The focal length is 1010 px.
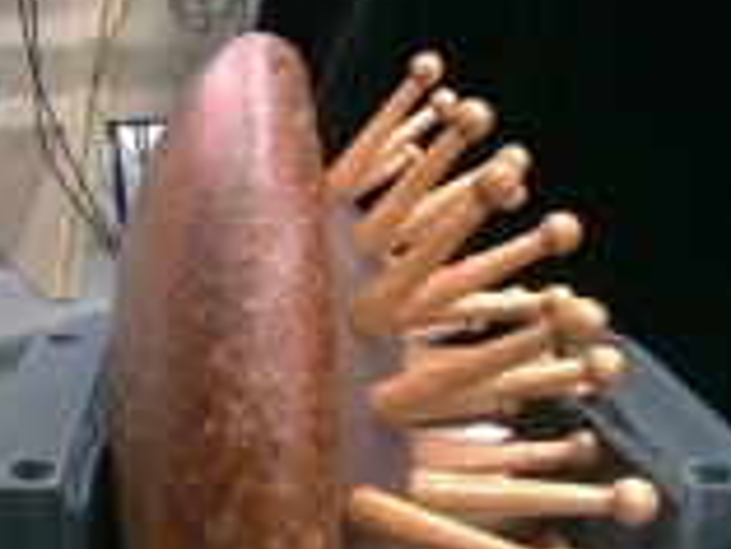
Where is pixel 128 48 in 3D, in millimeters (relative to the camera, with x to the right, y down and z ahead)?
(-368, -346, 1537)

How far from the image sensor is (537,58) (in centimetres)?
143.2

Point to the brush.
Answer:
[225, 476]

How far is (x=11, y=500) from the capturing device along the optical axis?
74mm

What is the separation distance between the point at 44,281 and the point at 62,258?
7.0 centimetres

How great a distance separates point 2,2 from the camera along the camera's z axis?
4.412ft

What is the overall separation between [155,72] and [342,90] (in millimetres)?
385

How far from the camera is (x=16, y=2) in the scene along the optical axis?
4.461 feet

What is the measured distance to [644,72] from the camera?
132.6 cm

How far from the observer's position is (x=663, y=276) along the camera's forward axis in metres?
1.337

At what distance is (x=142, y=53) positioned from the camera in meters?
1.560

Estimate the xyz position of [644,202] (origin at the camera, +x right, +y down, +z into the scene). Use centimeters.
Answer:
(34.5, -8.9, 134.7)

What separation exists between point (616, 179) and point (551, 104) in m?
0.140

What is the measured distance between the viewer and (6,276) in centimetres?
168.3
